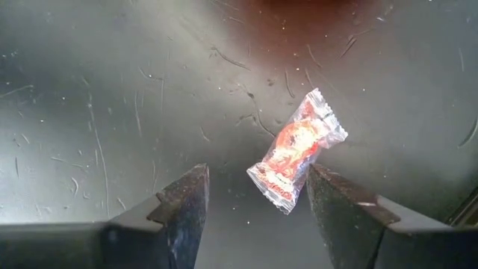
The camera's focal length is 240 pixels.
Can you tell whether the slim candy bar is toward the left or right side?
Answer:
right
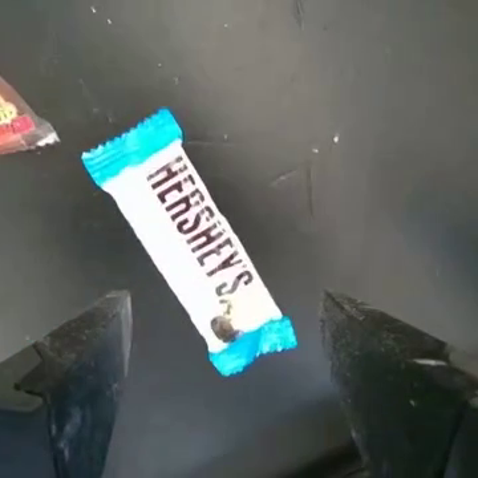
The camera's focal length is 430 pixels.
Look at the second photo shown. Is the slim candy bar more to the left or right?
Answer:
left
